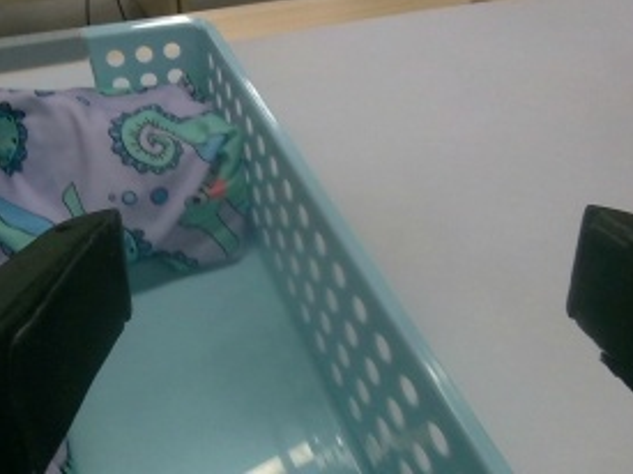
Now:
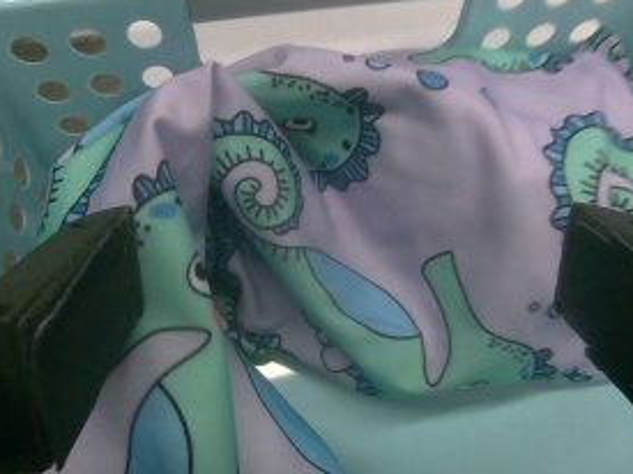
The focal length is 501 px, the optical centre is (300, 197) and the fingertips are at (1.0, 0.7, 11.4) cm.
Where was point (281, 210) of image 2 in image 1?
out of view
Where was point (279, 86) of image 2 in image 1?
out of view
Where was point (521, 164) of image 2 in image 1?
[92, 125]
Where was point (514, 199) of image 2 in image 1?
[89, 143]
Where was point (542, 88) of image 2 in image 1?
[131, 100]
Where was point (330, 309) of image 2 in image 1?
out of view
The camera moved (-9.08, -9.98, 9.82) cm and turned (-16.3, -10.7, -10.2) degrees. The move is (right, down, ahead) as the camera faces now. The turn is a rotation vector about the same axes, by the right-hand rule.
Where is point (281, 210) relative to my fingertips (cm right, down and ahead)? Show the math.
Same point in image 1: out of view, so can't triangulate
Estimated depth ≈ 12.5 cm
Right of the camera = (x − centre x) × depth / focal length = (281 − 300) × 12.5 / 501 = -0.5 cm
Down from the camera = (y − centre y) × depth / focal length = (210 − 197) × 12.5 / 501 = 0.3 cm
Offset = (right, down, depth) − fingertips = (-0.5, 0.3, 12.5) − (1.0, 0.7, 11.4) = (-1.5, -0.4, 1.1) cm
Would the fingertips close on that exact spot? maybe
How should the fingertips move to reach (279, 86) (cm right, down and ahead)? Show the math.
Same point in image 1: out of view, so can't triangulate
Estimated depth ≈ 12.5 cm
Right of the camera = (x − centre x) × depth / focal length = (279 − 300) × 12.5 / 501 = -0.5 cm
Down from the camera = (y − centre y) × depth / focal length = (86 − 197) × 12.5 / 501 = -2.8 cm
Offset = (right, down, depth) − fingertips = (-0.5, -2.8, 12.5) − (1.0, 0.7, 11.4) = (-1.5, -3.5, 1.1) cm
Would the fingertips close on that exact spot? no
